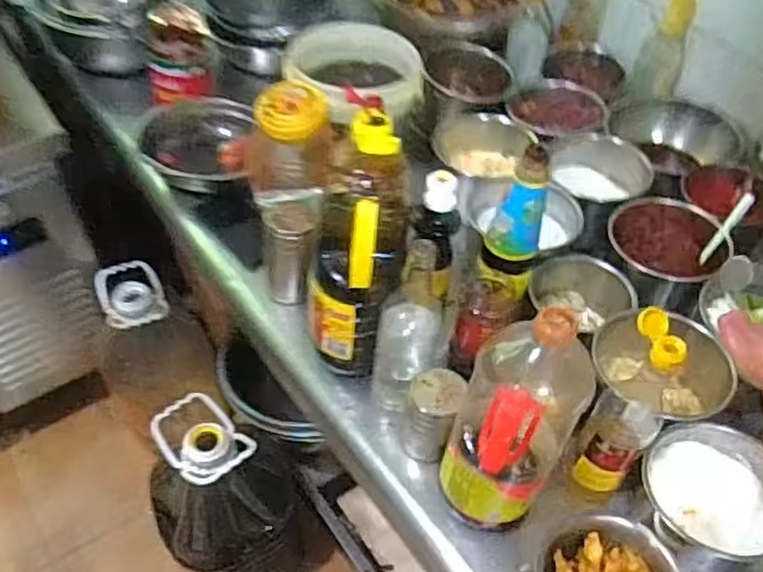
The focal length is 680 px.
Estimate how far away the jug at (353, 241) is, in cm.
77.3
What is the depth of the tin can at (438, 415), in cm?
78.1
